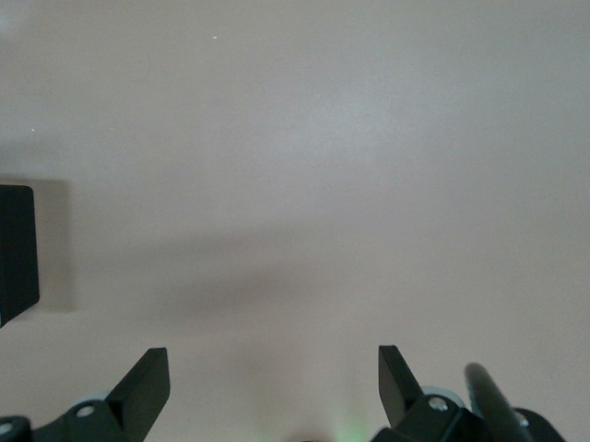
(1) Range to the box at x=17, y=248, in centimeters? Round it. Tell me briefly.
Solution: The distance from the camera to the box at x=17, y=248 is 61 centimeters.
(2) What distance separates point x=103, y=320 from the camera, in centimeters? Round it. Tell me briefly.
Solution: Looking through the camera, point x=103, y=320 is about 69 centimeters away.
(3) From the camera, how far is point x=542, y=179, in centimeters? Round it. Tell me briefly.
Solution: From the lens, point x=542, y=179 is about 64 centimeters away.
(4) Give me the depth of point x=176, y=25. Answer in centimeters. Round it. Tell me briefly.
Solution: In camera coordinates, point x=176, y=25 has a depth of 61 centimeters.
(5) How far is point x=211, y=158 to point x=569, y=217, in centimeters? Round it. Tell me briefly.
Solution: Point x=211, y=158 and point x=569, y=217 sit about 67 centimeters from each other.
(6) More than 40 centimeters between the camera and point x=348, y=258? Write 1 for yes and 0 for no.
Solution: 1
